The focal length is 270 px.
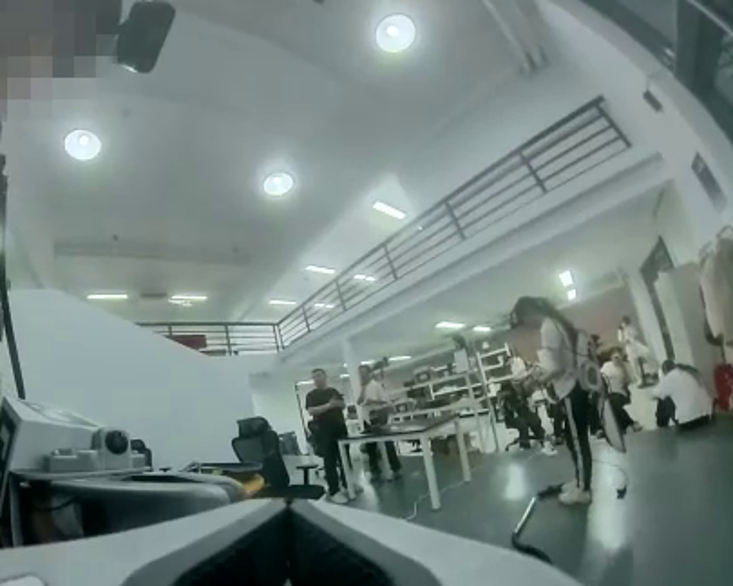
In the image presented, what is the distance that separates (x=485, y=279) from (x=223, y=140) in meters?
4.677

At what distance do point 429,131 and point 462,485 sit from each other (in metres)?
5.086

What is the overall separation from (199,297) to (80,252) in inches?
144.54

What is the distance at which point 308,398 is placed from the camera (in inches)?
120.42

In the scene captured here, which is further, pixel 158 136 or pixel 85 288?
pixel 85 288

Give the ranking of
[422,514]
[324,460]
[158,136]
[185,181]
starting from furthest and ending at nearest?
[185,181] > [158,136] > [324,460] > [422,514]

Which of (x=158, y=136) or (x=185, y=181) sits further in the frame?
(x=185, y=181)

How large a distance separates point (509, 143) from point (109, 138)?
19.231 feet

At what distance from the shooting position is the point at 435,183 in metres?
4.518

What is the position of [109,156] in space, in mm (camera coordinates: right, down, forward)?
(-4004, -2632, 3294)

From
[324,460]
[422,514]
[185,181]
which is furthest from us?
[185,181]

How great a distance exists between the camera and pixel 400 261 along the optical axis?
494.4 cm

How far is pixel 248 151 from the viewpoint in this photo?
14.928 feet

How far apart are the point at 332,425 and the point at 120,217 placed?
582.3cm

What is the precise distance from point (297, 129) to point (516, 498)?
5.722 meters

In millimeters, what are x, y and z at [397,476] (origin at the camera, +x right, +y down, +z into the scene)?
(523, 2350, 3166)

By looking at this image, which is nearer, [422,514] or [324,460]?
[422,514]

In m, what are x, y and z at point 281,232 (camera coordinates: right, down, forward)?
(-1.980, -1.522, 6.531)

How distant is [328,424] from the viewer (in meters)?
2.935

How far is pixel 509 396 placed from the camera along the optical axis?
431.9 cm

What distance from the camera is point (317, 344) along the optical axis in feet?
18.575

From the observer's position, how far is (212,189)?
4.869 m

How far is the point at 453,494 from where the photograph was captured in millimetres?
2261
